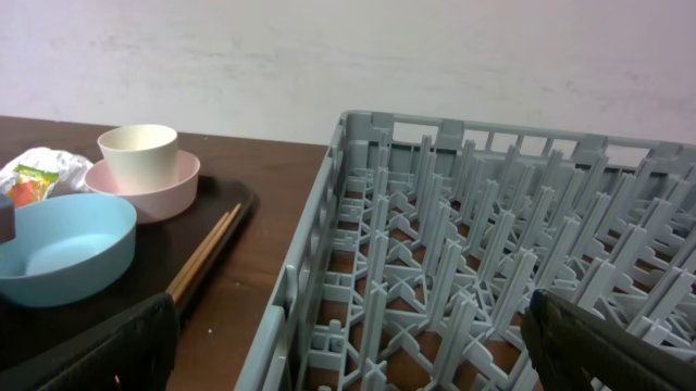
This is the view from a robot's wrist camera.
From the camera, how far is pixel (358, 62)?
54.9 cm

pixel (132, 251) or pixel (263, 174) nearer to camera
Pixel (132, 251)

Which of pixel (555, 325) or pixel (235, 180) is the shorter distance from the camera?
Pixel (555, 325)

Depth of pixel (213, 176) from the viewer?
48.0 cm

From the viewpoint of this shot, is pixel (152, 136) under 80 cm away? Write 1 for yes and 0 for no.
1

